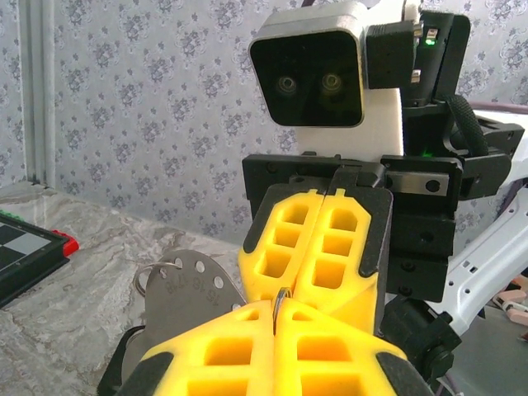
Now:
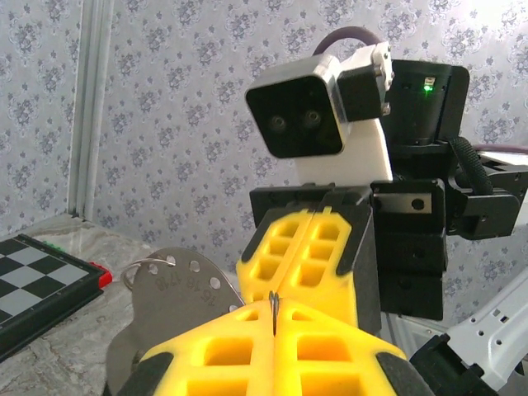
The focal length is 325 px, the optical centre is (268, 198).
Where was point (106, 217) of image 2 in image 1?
[71, 183]
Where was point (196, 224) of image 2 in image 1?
[167, 188]
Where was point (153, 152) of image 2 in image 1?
[116, 111]
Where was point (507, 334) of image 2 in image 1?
[475, 283]
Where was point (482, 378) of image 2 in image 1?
[450, 324]
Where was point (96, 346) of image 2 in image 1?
[63, 315]
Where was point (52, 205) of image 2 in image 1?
[8, 171]
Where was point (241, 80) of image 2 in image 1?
[206, 29]
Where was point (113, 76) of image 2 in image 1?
[62, 25]
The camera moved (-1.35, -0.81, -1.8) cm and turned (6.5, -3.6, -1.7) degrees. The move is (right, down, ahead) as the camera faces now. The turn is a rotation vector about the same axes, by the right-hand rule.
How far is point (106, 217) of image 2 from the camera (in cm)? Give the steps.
In image 1: (71, 183)
Lens distortion: small
With the camera's turn undone = (71, 183) rotated by (-6.5, 3.6, 1.7) degrees = (98, 214)
Disparity in x = 98 - 106 = -8 px, too small to triangulate
Depth ≈ 81.6 cm
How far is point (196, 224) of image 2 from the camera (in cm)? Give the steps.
In image 1: (167, 188)
Lens distortion: small
With the camera's turn undone = (167, 188) rotated by (-6.5, 3.6, 1.7) degrees = (189, 222)
Disparity in x = 189 - 196 = -7 px, too small to triangulate
Depth ≈ 77.2 cm
